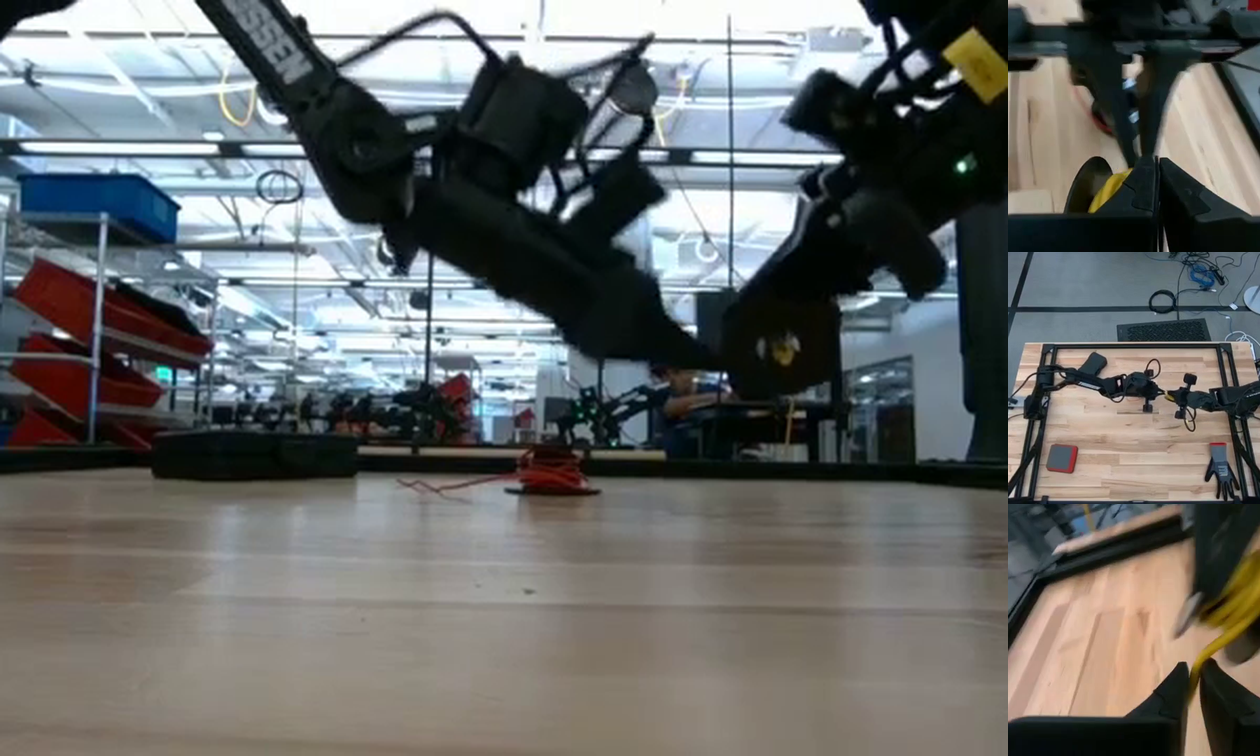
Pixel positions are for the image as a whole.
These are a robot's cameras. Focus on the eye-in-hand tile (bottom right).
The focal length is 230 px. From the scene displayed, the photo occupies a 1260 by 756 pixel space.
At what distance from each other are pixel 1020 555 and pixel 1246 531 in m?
3.66

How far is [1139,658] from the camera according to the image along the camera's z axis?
246 mm

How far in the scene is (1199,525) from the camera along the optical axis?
8.9 cm

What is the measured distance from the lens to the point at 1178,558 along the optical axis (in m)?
0.34

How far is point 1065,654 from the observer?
0.30m

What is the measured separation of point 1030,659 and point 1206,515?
0.990 feet

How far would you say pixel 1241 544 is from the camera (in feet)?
0.25

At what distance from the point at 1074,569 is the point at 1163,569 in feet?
0.57

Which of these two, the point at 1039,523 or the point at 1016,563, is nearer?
the point at 1039,523

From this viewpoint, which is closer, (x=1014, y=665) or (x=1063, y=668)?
(x=1063, y=668)

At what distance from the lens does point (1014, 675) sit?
1.034ft

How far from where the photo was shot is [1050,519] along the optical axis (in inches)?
92.36

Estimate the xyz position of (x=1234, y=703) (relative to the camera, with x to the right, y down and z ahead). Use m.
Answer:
(0.028, 0.021, 0.060)

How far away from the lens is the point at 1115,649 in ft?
0.89

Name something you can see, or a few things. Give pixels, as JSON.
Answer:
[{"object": "yellow cord", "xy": [1243, 598]}]

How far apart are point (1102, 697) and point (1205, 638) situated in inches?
4.69

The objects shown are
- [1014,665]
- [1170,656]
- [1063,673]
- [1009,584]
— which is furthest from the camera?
[1009,584]

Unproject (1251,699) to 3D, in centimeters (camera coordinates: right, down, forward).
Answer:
(3.4, 2.0, 6.1)
